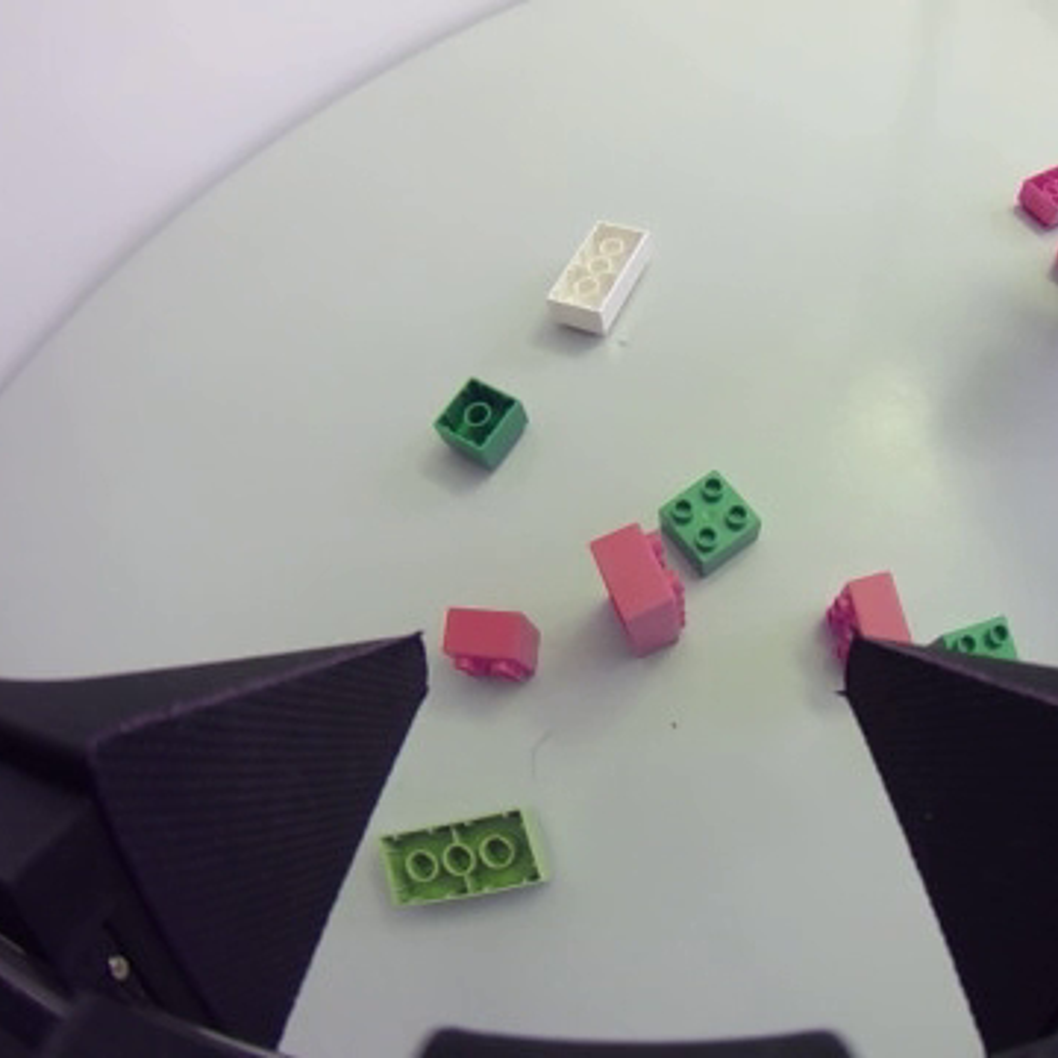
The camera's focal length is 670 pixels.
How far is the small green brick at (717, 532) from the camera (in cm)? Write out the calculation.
Actual size ~ 3.3 cm
Endpoints: (685, 492), (735, 554)
Size in the image = sqrt((735 - 685)**2 + (554 - 492)**2) = 80 px
Distance from the camera = focal length * actual size / size in the image = 670 * 3.3 / 80 = 27.6 cm
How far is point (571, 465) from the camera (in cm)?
31.6
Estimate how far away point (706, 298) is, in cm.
35.5
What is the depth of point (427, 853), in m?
0.221
